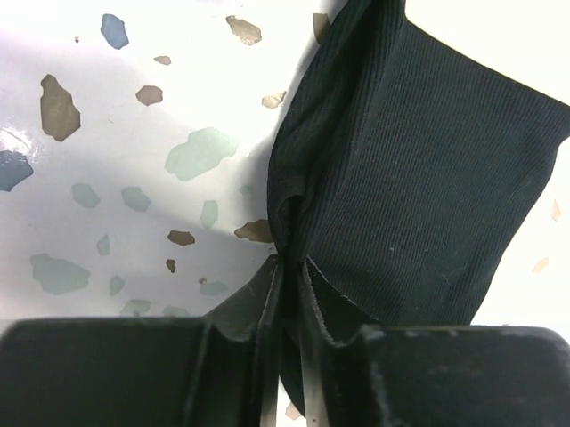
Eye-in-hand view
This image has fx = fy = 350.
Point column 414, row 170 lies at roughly 16 cm from the camera.
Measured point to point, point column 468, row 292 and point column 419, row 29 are 14 cm apart.
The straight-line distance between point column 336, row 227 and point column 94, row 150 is 10 cm.
